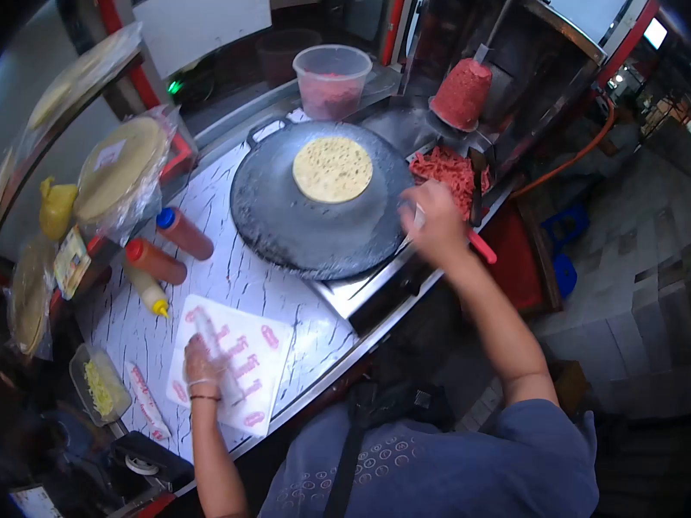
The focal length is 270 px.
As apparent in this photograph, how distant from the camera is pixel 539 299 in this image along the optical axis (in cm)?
71.2

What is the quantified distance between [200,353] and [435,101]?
75.3 cm

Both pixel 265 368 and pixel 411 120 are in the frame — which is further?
pixel 411 120

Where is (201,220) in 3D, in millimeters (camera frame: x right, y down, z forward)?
(-369, -101, 605)

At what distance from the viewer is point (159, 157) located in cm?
33.6

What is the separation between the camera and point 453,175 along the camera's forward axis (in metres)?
0.577

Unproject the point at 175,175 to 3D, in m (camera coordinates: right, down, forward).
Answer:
(-0.488, -0.244, 0.624)

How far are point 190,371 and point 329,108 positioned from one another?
0.713 meters

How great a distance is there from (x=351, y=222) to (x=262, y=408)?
417mm

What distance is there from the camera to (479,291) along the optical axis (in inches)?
13.80

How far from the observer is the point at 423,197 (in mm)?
370

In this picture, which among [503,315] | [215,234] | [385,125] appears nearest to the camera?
[503,315]

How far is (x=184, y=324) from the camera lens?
20.41 inches

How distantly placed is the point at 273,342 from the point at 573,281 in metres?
1.943

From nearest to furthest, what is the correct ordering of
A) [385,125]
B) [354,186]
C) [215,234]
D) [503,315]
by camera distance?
[503,315] → [354,186] → [215,234] → [385,125]

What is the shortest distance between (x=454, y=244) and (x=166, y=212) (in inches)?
19.38

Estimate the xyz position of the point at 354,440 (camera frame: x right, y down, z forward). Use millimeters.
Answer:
(13, 255, 310)

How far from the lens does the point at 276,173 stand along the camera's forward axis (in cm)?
48.0

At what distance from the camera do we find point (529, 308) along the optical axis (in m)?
0.745

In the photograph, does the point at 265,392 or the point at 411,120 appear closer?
the point at 265,392

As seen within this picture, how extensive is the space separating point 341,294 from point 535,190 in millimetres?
2321

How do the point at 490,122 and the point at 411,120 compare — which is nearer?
the point at 490,122

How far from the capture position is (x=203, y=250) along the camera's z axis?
0.540m
